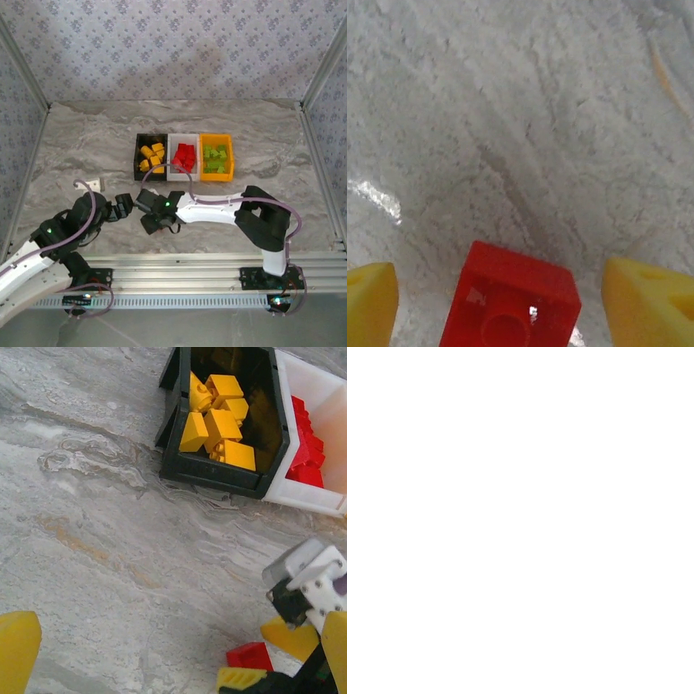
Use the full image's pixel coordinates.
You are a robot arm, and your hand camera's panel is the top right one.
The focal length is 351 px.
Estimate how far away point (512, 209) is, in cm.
11.1
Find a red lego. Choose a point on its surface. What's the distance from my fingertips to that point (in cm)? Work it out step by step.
Where the fingertips would meet: pixel (500, 277), depth ≈ 9.3 cm
Red lego: pixel (508, 310), depth ≈ 9.1 cm
Ahead = object depth - fingertip depth = 9.1 - 9.3 = -0.2 cm
Right of the fingertips ≈ 0.2 cm
Down from the fingertips ≈ 0.8 cm
Straight-line distance = sqrt(ahead^2 + right^2 + down^2) = sqrt((-0.2)^2 + 0.2^2 + 0.8^2) = 0.8 cm
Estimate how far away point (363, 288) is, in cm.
7.4
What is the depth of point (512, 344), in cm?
9.2
